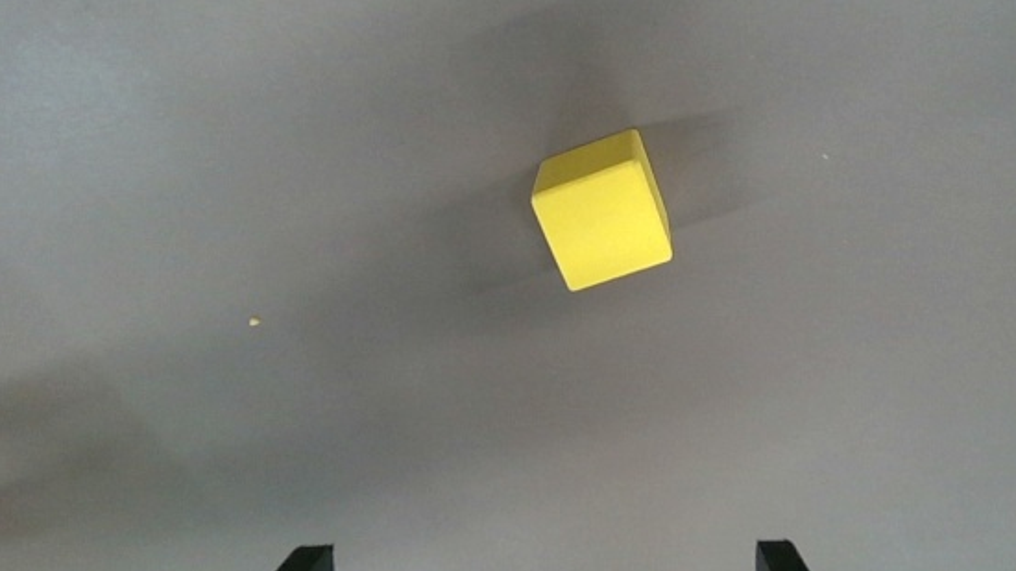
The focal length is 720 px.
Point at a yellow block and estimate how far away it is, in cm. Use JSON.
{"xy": [595, 194], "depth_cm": 29.4}
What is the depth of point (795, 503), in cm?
43.7
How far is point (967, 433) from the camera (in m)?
0.403
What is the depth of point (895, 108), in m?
0.318
